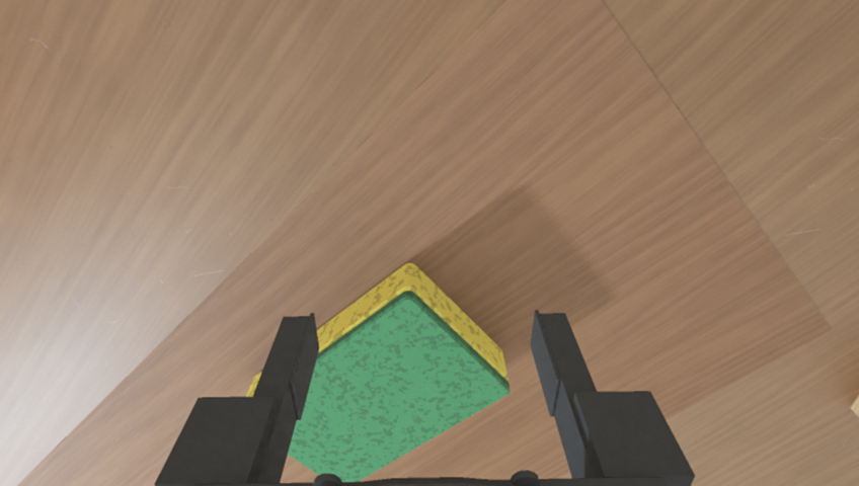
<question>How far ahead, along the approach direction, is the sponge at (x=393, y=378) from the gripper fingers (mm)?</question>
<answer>42 mm.</answer>
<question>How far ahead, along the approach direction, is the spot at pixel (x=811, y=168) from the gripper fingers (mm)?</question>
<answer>71 mm.</answer>
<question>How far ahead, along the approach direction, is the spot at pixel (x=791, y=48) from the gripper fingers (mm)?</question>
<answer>72 mm.</answer>
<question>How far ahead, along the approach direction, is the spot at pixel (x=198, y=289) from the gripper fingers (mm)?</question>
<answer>72 mm.</answer>
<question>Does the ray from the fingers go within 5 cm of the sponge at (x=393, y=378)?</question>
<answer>No.</answer>
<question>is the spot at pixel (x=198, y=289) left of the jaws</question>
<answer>Yes.</answer>
